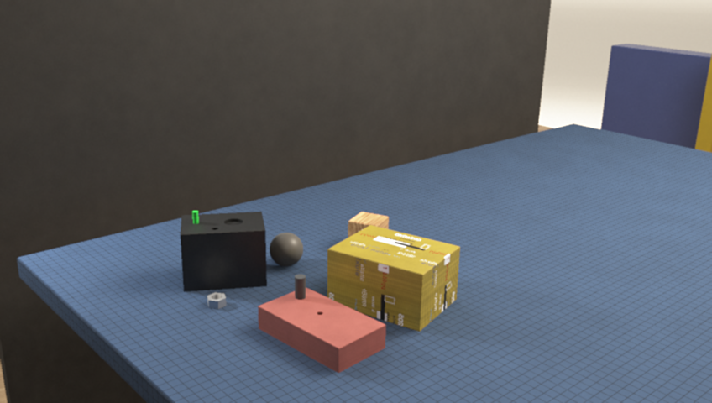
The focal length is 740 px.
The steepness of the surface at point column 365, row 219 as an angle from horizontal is 2°.
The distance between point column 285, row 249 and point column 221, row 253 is 9cm.
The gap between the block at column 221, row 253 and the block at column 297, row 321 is 7cm.
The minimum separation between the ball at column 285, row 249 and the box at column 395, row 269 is 8cm.
